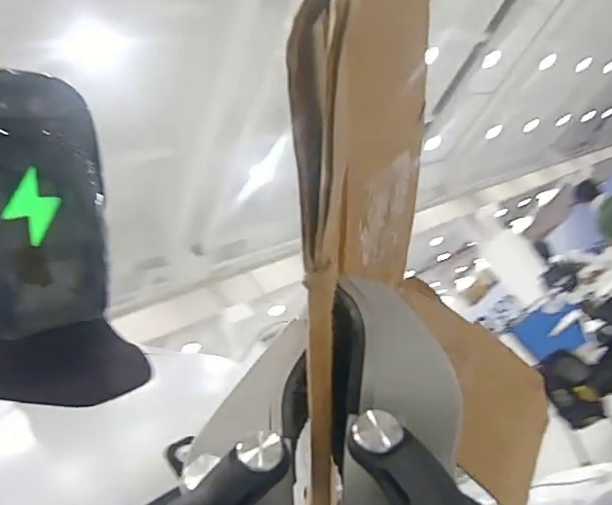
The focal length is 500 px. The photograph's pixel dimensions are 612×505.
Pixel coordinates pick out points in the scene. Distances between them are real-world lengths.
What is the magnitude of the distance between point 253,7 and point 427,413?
4.90 meters

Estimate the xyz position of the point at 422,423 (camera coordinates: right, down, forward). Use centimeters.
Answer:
(2.3, 3.2, 9.1)

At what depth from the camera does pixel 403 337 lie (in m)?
0.10

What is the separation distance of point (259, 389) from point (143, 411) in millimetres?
309

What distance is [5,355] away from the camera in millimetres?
402

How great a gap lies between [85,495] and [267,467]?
294 mm

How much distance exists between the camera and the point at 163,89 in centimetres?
461.0

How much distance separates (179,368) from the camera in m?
0.44

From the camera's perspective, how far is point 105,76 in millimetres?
4269

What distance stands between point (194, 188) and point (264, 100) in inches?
47.94

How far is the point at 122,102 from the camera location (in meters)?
4.49

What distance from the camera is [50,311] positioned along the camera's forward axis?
40.9 centimetres

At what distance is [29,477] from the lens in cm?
31.5

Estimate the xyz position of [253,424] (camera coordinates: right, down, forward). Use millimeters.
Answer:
(-9, 34, 96)

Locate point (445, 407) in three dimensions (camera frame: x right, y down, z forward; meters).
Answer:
(0.028, 0.029, 0.093)

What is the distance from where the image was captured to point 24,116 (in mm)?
388

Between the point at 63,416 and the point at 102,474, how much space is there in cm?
6.4
